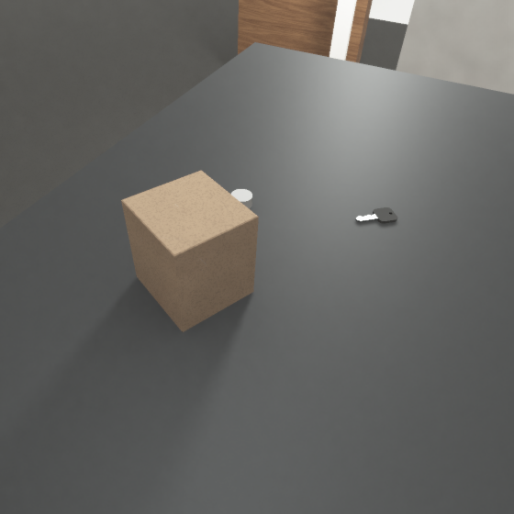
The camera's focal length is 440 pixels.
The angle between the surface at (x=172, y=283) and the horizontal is 90 degrees.
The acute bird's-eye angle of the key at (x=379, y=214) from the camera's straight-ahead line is 71 degrees.
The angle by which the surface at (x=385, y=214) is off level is 1 degree.
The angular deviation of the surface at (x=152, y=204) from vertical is 90 degrees.
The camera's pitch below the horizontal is 44 degrees.
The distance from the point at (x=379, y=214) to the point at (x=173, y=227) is 0.268 m.
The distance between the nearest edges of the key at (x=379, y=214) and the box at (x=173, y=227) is 0.161 m.
